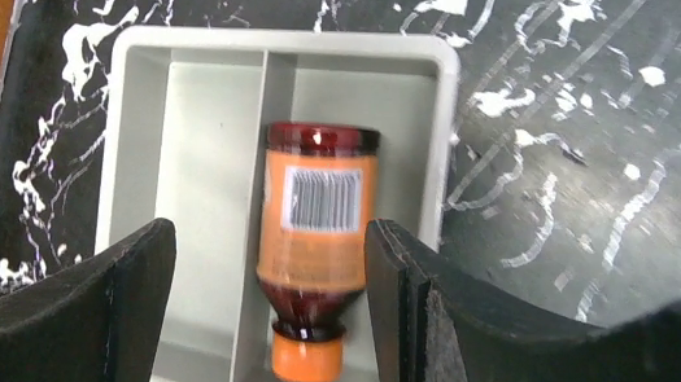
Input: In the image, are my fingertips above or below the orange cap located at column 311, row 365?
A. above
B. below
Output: A
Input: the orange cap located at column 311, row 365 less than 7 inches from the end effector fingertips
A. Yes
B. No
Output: A
